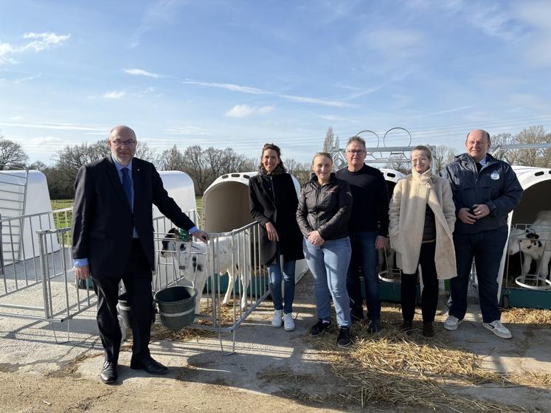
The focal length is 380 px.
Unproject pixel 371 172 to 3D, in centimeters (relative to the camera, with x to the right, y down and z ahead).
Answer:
(111, -40, 435)

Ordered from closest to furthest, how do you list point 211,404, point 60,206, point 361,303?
1. point 211,404
2. point 361,303
3. point 60,206

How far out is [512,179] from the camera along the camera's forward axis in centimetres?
432

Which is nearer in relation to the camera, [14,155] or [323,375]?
[323,375]

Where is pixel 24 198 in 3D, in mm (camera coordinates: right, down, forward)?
(-5890, -182, 8812)

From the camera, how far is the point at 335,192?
3.98 metres

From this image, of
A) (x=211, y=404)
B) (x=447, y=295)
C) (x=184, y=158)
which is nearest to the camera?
(x=211, y=404)

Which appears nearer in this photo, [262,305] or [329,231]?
[329,231]

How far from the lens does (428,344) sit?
13.9 feet

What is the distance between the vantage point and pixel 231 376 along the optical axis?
3676 mm

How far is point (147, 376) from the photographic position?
3.66 m

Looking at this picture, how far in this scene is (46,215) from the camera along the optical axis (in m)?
9.38

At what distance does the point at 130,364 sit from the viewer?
3.78 metres

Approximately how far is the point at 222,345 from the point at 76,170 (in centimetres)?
3305

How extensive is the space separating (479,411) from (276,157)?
3.18m

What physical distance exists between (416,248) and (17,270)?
8.21m

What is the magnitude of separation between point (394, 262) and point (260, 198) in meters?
3.13

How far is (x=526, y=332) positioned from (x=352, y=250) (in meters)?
2.33

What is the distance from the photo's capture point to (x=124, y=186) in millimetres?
3527

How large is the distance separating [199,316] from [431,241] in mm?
2784

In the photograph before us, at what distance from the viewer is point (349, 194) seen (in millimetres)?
3961

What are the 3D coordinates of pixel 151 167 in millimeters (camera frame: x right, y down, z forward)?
(-1251, -391, 3789)

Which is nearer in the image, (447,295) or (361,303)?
(361,303)
